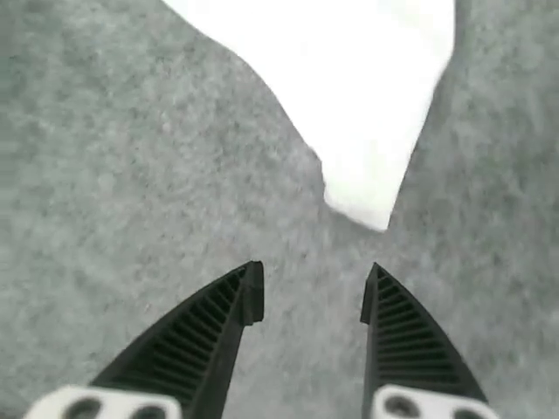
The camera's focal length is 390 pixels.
1. For this image, determine the depth of the surface at 251,123. [meters]
0.148 metres
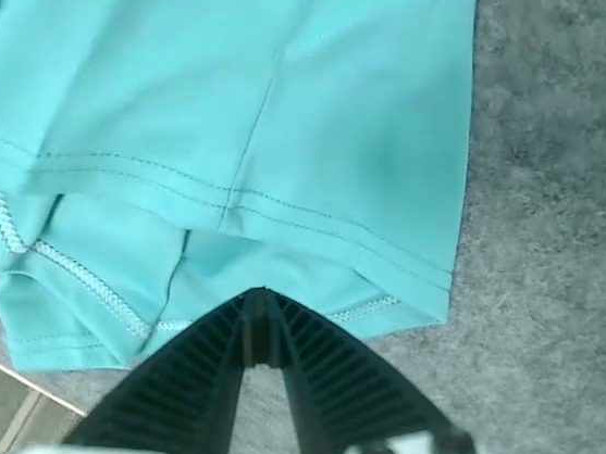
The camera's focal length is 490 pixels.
2. For this image, determine the depth of the surface at 104,103. [meters]
0.136 metres
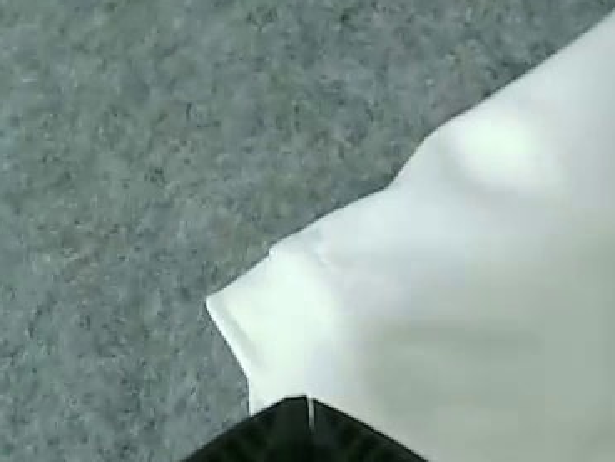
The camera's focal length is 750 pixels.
3. For this image, determine the depth of the surface at 96,246. [meters]
0.233 metres
